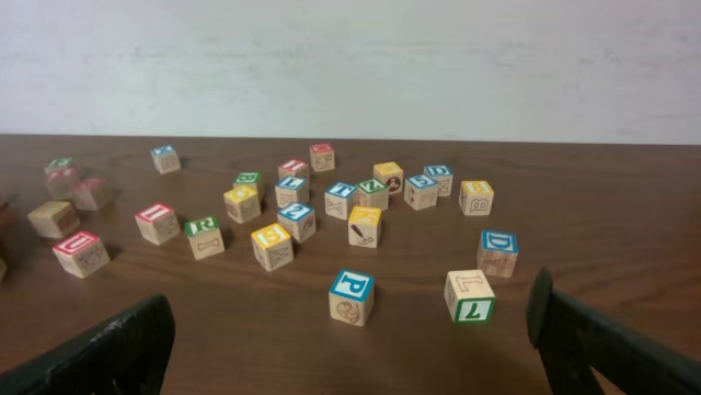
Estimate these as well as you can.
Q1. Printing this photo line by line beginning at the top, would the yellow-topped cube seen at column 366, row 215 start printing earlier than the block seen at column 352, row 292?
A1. yes

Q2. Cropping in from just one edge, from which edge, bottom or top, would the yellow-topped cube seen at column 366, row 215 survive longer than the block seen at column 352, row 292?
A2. bottom

